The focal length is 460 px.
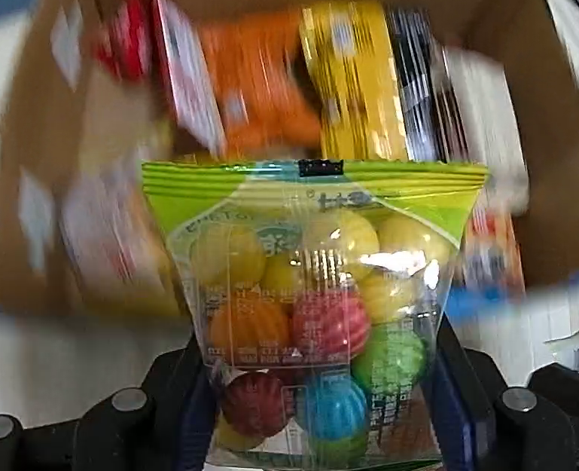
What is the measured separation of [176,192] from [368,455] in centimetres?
7.1

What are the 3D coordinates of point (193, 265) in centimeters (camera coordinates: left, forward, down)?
(1.9, 9.5, 0.6)

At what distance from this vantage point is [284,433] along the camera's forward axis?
9.8cm

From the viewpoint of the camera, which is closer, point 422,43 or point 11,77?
point 11,77

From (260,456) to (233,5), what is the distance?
326mm

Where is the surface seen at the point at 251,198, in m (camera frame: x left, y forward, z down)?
(0.007, 0.092, -0.007)

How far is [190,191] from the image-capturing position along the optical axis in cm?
9.3

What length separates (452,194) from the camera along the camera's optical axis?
0.301ft

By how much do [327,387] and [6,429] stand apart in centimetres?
6.5

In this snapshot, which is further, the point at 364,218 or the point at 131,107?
the point at 131,107

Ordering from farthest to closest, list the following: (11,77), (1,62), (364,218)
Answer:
(1,62), (11,77), (364,218)

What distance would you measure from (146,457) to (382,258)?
59 mm

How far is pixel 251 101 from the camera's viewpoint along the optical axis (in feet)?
1.09

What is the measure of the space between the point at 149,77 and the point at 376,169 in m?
0.29

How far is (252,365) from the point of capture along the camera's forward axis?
96 mm

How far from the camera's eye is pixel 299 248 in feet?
0.30

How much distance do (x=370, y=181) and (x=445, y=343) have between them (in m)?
0.04

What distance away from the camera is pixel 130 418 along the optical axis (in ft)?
0.26

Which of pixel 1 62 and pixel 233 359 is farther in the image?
pixel 1 62

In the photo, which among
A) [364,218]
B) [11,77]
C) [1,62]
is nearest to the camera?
[364,218]

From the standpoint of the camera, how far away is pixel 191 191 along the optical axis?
0.09m

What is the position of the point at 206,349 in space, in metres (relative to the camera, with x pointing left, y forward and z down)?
(0.017, 0.097, 0.024)

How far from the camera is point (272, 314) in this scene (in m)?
0.09
